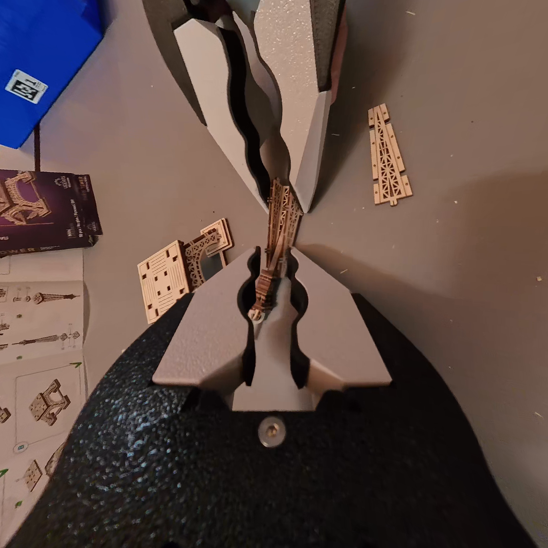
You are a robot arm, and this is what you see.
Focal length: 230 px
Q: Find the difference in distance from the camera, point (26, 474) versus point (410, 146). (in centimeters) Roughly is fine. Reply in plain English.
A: Depth difference is 8 centimeters.
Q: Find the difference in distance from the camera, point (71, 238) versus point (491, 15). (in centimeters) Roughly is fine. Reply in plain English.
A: Depth difference is 13 centimeters.
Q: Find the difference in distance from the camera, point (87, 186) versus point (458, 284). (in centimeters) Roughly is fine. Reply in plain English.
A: Depth difference is 16 centimeters.
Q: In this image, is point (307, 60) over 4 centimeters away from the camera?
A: yep
